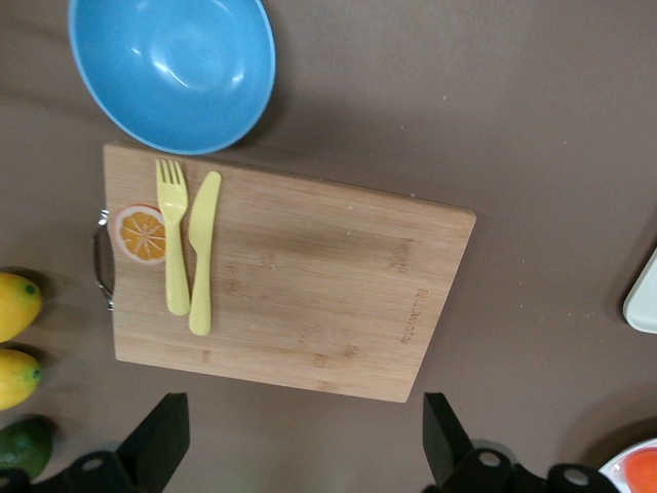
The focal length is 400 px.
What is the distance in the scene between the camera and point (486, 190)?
14.27 inches

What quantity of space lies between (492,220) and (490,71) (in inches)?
5.16

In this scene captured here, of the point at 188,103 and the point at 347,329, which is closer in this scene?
the point at 188,103

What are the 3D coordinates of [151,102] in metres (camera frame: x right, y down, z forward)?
(-0.139, -0.115, 0.304)

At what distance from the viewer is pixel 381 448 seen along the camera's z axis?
0.512 metres

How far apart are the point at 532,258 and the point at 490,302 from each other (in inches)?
2.42

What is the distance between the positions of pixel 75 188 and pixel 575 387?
57.7 cm

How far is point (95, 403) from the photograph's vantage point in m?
0.477

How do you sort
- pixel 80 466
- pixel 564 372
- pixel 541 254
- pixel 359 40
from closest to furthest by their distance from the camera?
1. pixel 80 466
2. pixel 359 40
3. pixel 541 254
4. pixel 564 372

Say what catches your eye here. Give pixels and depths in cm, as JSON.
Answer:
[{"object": "cutting board", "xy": [309, 278], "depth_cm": 38.7}]

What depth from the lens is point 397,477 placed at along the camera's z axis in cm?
53.6

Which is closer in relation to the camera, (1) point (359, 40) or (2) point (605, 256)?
(1) point (359, 40)

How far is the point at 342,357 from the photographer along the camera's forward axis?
0.429 meters

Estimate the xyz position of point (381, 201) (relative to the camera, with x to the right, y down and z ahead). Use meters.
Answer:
(0.044, -0.043, 0.353)

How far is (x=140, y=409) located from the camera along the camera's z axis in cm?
48.0

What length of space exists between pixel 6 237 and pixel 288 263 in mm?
275

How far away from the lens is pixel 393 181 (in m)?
0.359

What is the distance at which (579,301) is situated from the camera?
1.361 ft
